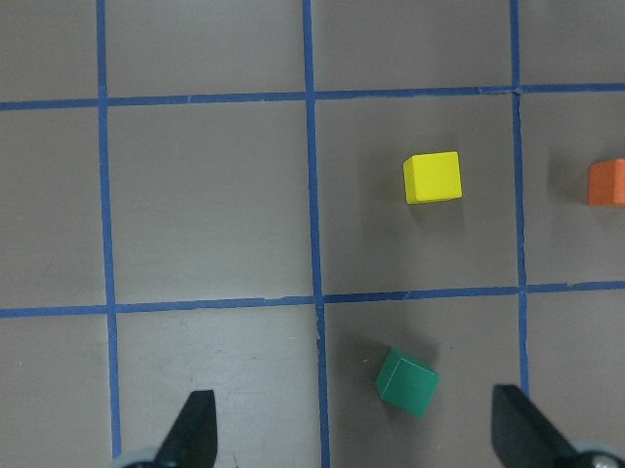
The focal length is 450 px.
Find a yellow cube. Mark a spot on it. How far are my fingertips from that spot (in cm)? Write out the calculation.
Where the fingertips would meet: at (350, 397), depth: about 16.0 cm
Yellow cube: at (432, 175), depth: about 48.2 cm
Ahead = object depth - fingertip depth = 48.2 - 16.0 = 32.2 cm
Right of the fingertips: about 11.2 cm
Down from the fingertips: about -12.1 cm
Total distance = sqrt(ahead^2 + right^2 + down^2) = sqrt(32.2^2 + 11.2^2 + (-12.1)^2) = 36.2 cm
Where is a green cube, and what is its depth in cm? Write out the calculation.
Pixel: (407, 383)
Opposite edges: (379, 370), (433, 397)
Size in the image = sqrt((433 - 379)^2 + (397 - 370)^2) = 60 px
Real size: about 6.5 cm
Depth = focal length * real size / size in the image = 450 * 6.5 / 60 = 48.8 cm
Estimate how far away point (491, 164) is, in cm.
53.6
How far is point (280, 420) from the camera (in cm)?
52.6
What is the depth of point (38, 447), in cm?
51.7
